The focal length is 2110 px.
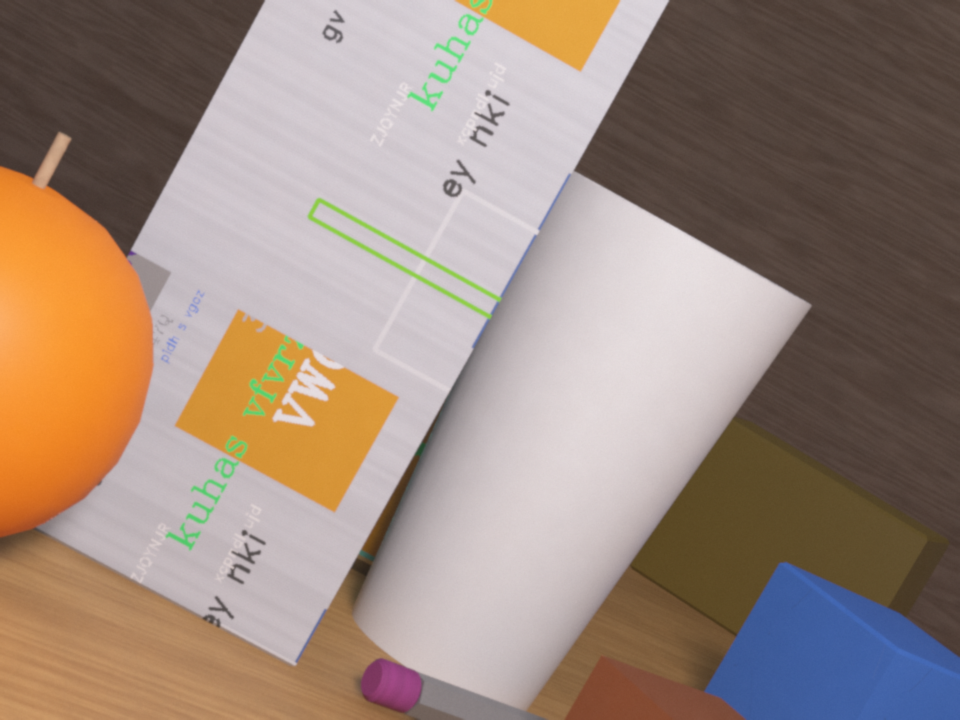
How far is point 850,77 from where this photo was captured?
2.973m

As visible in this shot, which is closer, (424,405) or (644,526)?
(424,405)

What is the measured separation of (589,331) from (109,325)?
12.7 cm

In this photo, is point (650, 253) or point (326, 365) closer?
point (326, 365)

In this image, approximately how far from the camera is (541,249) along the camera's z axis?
463 mm

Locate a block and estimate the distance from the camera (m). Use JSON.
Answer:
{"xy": [775, 522], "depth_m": 0.726}

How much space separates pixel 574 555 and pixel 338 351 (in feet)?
0.269

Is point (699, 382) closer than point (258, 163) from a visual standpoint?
No

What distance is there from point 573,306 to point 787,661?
14.8cm

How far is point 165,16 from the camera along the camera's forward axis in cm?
320.3

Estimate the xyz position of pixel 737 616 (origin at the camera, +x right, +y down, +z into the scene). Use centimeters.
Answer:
(8.9, 8.9, 72.8)

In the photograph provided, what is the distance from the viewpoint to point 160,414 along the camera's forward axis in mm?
416

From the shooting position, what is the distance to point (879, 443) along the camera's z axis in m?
2.961

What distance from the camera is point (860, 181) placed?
116.89 inches

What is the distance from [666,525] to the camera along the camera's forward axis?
0.741 m

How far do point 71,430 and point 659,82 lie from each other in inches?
107.39

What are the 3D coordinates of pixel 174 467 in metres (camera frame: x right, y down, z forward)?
(-0.061, 0.021, 0.417)

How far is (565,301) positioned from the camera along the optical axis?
1.494 feet
